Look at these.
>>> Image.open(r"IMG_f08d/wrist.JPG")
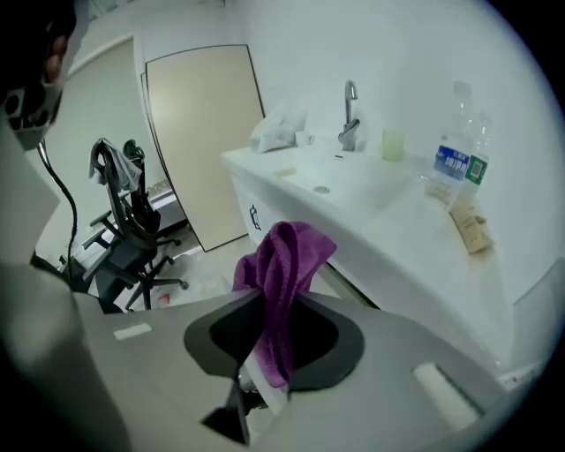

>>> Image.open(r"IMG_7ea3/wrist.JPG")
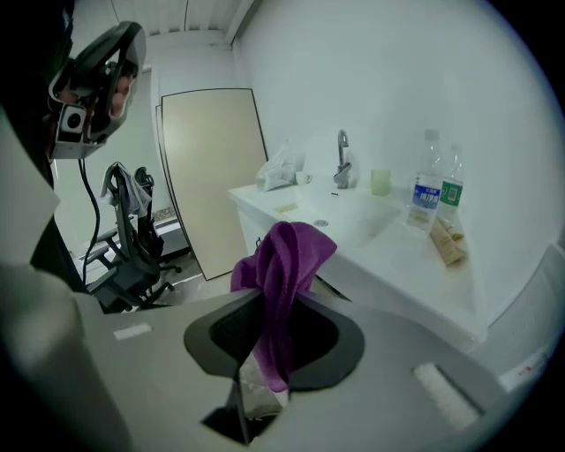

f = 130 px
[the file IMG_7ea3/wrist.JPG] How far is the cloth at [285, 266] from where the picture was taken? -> 89mm
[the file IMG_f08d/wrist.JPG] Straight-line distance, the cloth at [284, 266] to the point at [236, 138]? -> 1237mm
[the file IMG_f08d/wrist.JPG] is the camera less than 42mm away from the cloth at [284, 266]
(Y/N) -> N
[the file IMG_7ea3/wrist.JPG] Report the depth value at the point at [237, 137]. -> 1100mm
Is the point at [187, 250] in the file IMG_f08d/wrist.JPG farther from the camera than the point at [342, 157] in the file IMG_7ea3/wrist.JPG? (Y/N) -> Y
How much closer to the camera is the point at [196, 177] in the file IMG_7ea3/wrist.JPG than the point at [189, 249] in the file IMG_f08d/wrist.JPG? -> 311mm
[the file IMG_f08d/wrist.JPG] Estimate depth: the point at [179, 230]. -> 1598mm
